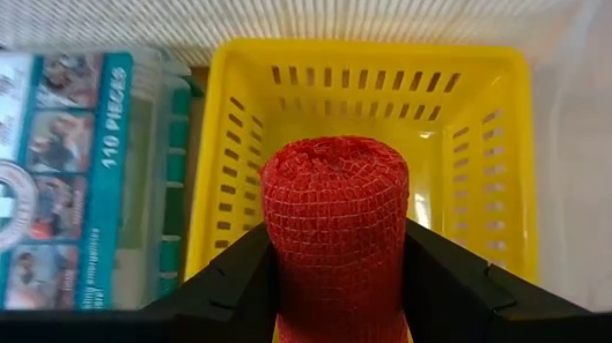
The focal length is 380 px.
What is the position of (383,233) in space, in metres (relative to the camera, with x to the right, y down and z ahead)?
(0.017, 0.014, 0.083)

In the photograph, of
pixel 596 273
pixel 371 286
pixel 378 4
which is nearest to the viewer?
pixel 371 286

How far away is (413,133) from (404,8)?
63 millimetres

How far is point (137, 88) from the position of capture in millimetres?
154

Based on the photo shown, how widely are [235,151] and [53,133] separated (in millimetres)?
73

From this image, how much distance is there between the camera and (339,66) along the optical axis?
0.145 m

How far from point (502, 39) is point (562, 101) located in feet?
0.195

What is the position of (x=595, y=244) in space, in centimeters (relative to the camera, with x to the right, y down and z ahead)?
(13.4, 3.4, 17.2)

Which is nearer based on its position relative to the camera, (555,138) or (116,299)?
(116,299)

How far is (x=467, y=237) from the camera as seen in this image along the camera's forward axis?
6.03 inches

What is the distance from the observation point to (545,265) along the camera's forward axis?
17.2 centimetres

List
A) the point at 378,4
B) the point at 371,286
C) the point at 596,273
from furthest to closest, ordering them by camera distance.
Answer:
the point at 596,273 > the point at 378,4 > the point at 371,286

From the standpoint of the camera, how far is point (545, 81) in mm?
187

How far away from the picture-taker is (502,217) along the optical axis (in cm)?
13.2

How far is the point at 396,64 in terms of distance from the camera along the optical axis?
141mm

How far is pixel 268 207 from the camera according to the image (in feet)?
0.282

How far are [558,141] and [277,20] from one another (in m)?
0.146

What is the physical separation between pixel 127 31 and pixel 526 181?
16.3 cm

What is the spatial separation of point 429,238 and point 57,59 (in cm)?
16.2

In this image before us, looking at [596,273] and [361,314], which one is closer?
[361,314]

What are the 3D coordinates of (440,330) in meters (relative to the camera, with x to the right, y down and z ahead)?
(0.027, 0.032, 0.076)

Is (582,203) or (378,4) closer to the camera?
(378,4)

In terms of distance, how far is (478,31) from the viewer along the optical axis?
0.482 feet
